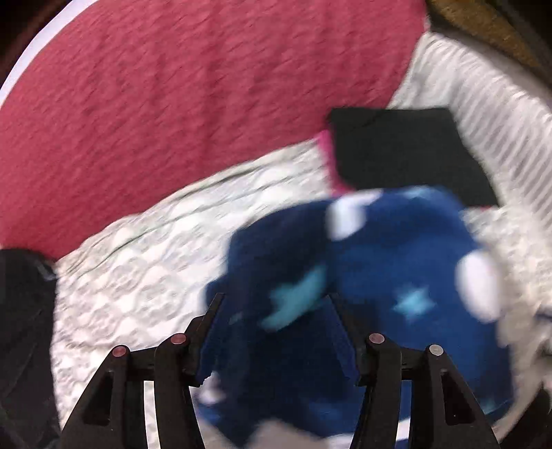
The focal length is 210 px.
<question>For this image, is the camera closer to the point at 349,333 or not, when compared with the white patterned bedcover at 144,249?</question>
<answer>Yep.</answer>
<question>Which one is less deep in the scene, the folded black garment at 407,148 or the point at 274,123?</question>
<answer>The folded black garment at 407,148.</answer>
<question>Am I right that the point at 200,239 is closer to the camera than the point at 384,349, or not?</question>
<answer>Nope.</answer>
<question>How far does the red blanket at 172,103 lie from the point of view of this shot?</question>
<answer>23.8 cm.</answer>
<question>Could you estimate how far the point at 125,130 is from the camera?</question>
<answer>23.3 cm.</answer>
